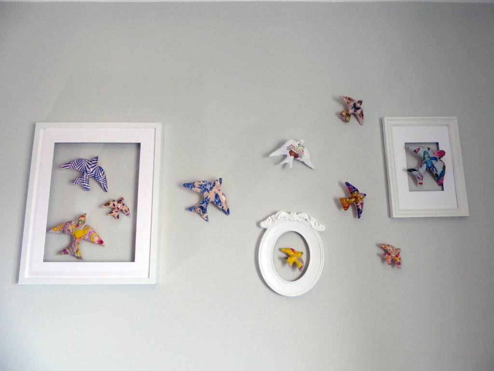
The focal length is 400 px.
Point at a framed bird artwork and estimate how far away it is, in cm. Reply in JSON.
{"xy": [85, 195], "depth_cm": 131.8}
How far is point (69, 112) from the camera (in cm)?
137.6
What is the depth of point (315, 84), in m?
1.407
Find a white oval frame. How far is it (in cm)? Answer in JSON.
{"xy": [313, 248], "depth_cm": 129.0}
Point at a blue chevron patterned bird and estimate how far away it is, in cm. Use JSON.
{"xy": [88, 172], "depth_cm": 130.4}
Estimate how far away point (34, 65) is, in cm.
140.8
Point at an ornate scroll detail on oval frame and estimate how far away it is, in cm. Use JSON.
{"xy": [293, 218], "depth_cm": 130.1}
